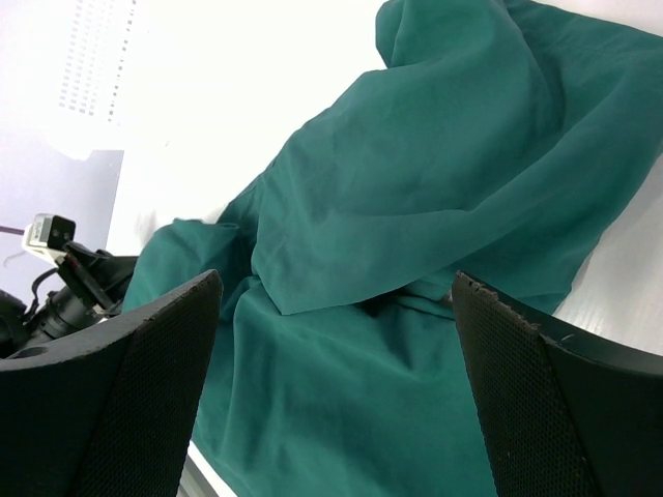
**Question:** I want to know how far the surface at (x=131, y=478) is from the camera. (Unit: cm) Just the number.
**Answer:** 8.7

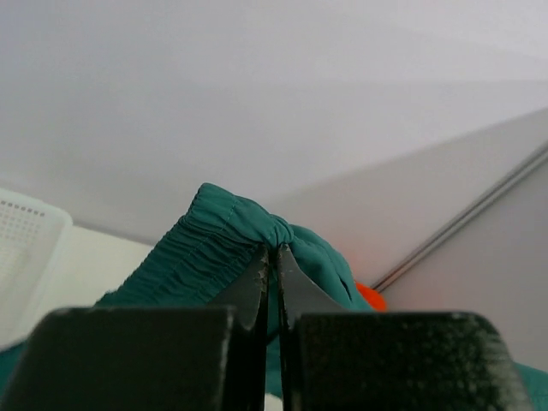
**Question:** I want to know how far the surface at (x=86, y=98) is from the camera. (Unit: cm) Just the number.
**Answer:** 58.0

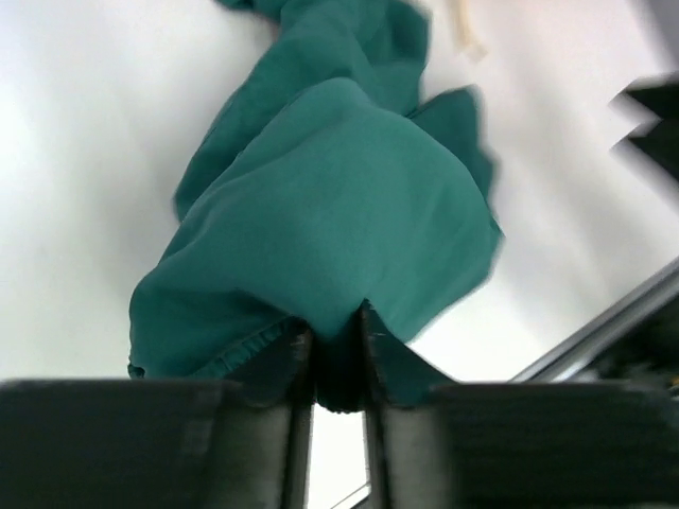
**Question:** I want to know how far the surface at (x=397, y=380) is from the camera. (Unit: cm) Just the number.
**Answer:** 7.8

